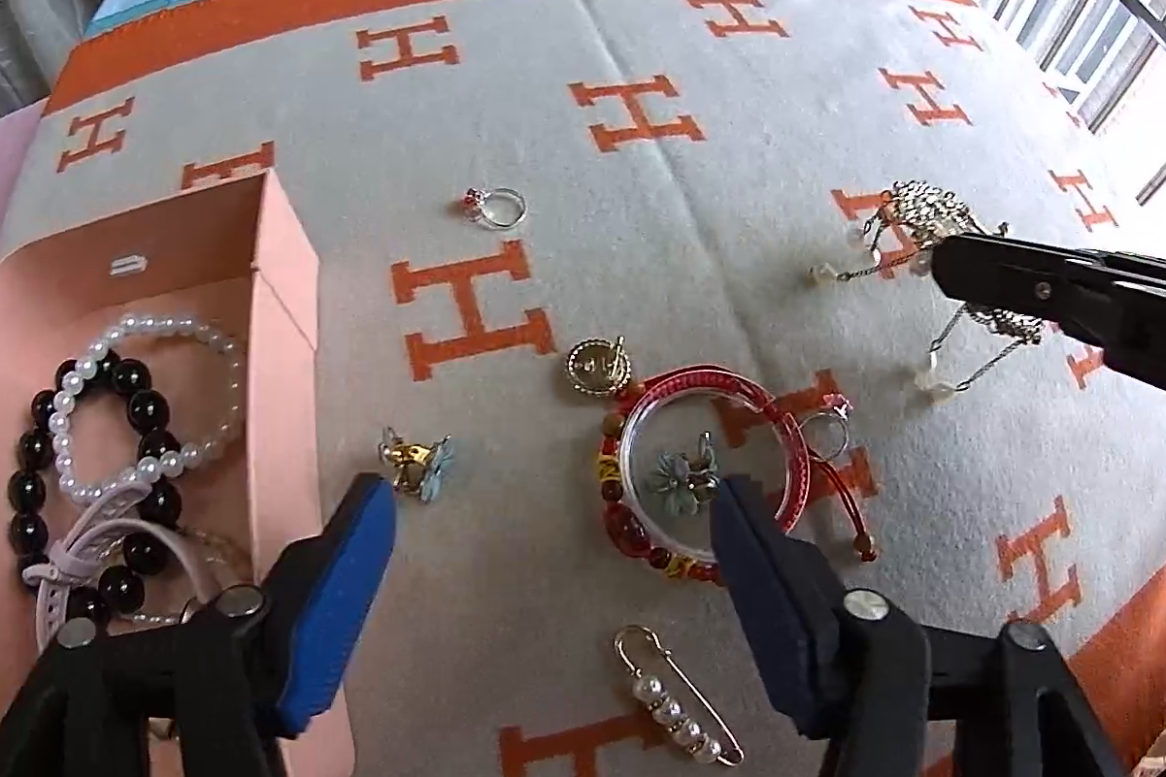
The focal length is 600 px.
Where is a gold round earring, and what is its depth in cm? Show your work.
Position in the image: (598, 364)
Edge pixels: (564, 370), (631, 368)
Size in pixels = √((631 - 564)² + (370 - 368)²) = 67 px
Actual size ≈ 2.0 cm
Depth = focal length × actual size / size in pixels = 600 × 2.0 / 67 = 17.9 cm
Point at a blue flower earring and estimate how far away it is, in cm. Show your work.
Position in the image: (416, 458)
Edge pixels: (381, 461), (444, 470)
Size in pixels = √((444 - 381)² + (470 - 461)²) = 64 px
Actual size ≈ 1.7 cm
Depth = focal length × actual size / size in pixels = 600 × 1.7 / 64 = 15.9 cm
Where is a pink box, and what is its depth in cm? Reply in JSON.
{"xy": [283, 298], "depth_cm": 15.6}
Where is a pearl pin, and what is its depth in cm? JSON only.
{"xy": [680, 699], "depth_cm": 13.7}
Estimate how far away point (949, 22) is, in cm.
30.2
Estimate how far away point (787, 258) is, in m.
0.202
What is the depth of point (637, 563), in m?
0.156
